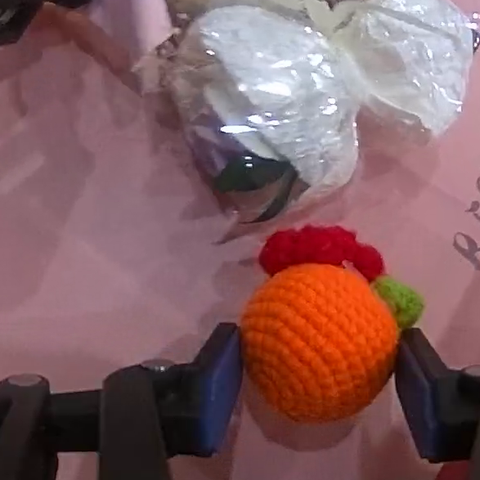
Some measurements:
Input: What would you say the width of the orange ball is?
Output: The orange ball is approximately 33 mm in width.
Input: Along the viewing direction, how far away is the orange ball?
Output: The orange ball sits 123 mm from the camera.
